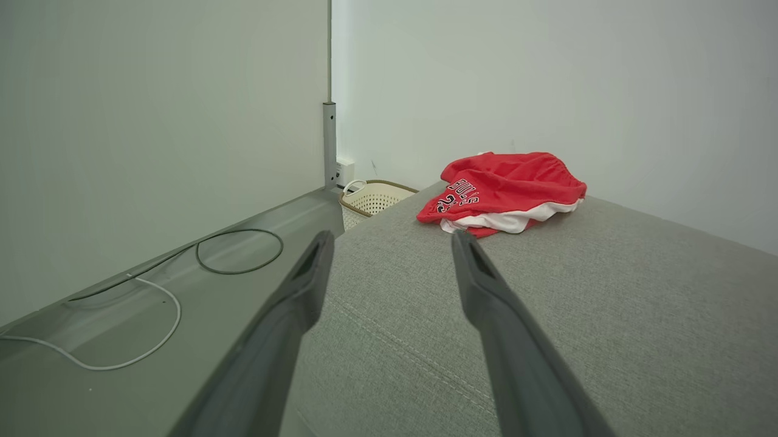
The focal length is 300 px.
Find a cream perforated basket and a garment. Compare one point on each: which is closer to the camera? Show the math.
Cream perforated basket: at (379, 193), depth ≈ 98.7 cm
Garment: at (509, 190), depth ≈ 38.4 cm
Depths: 38.4 < 98.7
Closer to the camera: garment
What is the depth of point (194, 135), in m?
0.659
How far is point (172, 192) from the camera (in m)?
0.660
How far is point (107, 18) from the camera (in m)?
0.482
